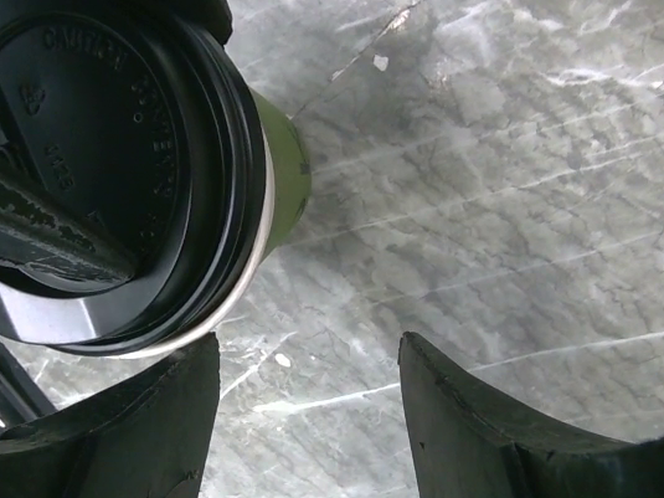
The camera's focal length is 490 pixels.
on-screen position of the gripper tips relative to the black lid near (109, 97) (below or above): below
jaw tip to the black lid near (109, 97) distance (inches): 3
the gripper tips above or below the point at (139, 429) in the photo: above
